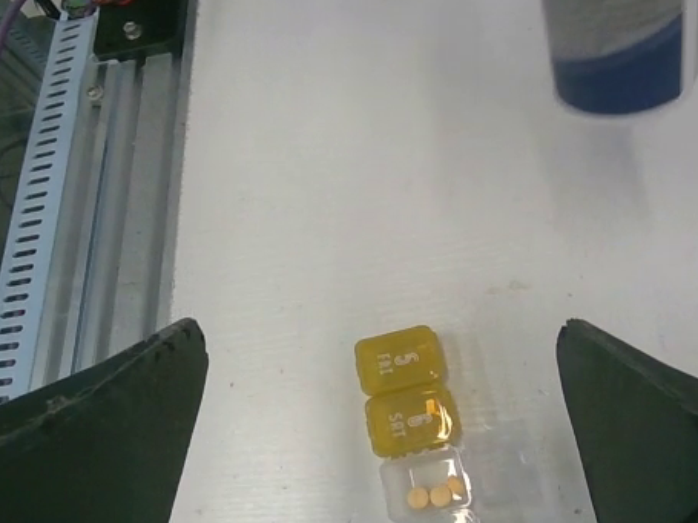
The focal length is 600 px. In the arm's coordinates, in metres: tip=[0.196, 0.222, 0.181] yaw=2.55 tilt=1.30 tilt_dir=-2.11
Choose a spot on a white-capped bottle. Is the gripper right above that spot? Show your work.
White-capped bottle: pixel (623, 34)
Where the gripper would land: (440, 422)
Gap right in the picture ≈ 0.073 m
Gap up in the picture ≈ 0.095 m
Picture right, in the arm's axes = (cos(yaw), sin(yaw)) = (cos(2.55), sin(2.55)) = (-0.830, 0.558)
Picture up, in the arm's axes = (-sin(yaw), cos(yaw)) = (-0.558, -0.830)
Move = gap right · picture right + gap up · picture up = 0.073 · (-0.830, 0.558) + 0.095 · (-0.558, -0.830) = (-0.114, -0.038) m
Target = tip + move = (0.196, 0.222) + (-0.114, -0.038) = (0.082, 0.184) m
Length of the move = √((-0.114)² + (-0.038)²) = 0.120 m
Lined up (within 0.02 m)? 0.120 ≥ 0.02, so no
